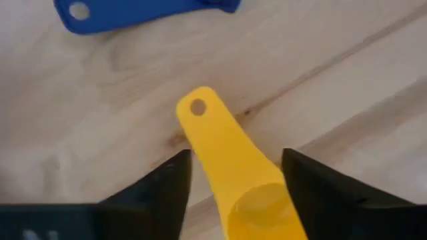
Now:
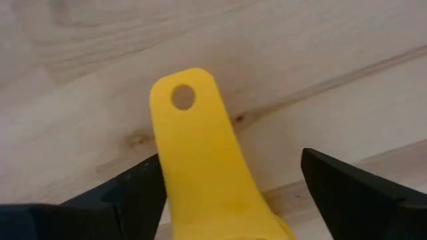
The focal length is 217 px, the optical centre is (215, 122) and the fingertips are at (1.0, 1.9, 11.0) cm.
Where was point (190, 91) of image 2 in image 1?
[202, 102]
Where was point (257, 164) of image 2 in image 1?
[265, 142]
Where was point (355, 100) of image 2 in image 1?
[322, 86]
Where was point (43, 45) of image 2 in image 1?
[103, 85]
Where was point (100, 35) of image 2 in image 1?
[142, 72]
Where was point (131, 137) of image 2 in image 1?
[173, 139]
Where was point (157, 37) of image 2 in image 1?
[182, 67]
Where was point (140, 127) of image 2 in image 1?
[178, 131]
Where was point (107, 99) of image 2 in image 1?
[151, 115]
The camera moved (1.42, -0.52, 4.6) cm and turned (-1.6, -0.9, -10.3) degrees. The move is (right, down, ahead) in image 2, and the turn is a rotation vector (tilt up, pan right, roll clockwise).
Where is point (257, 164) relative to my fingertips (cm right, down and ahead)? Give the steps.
Same point in image 1: (265, 142)
Lens distortion: small
Corrected for the turn = (265, 142) rotated by (1.6, 0.9, 10.3) degrees = (265, 145)
Shift in y = 145 - 164 = -19 px
Pixels from centre = 145 - 122 = 23 px
Depth = (focal length * move down - pixels from centre * move ahead) / shift = (217 * (-0.52) - 23 * 4.6) / (-19) = (-112.84 - 105.8) / (-19) = -218.64 / (-19) = 11.5 cm
Right of the camera = (x - centre x) * depth / focal length = (257 - 215) * 11.5 / 217 = 2.2 cm
Down from the camera = (y - centre y) * depth / focal length = (164 - 122) * 11.5 / 217 = 2.2 cm
Offset = (right, down, depth) - fingertips = (2.2, 2.2, 11.5) - (1.0, 1.9, 11.0) = (1.2, 0.3, 0.5) cm
Would the fingertips close on that exact spot? yes
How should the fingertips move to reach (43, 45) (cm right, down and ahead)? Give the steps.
Same point in image 1: (103, 85)
Lens distortion: small
Corrected for the turn = (103, 85) rotated by (1.6, 0.9, 10.3) degrees = (115, 60)
Shift in x = 115 - 43 = 72 px
Pixels from centre = 115 - 215 = -100 px
Depth = (focal length * move right - pixels from centre * move ahead) / shift = (217 * 1.42 - (-100) * 4.6) / 72 = (308.14 - (-460)) / 72 = 768.14 / 72 = 10.7 cm
Right of the camera ≈ -8.6 cm
Down from the camera ≈ -3.9 cm
Offset = (right, down, depth) - fingertips = (-8.6, -3.9, 10.7) - (1.0, 1.9, 11.0) = (-9.6, -5.8, -0.3) cm
Would the fingertips close on that exact spot? no
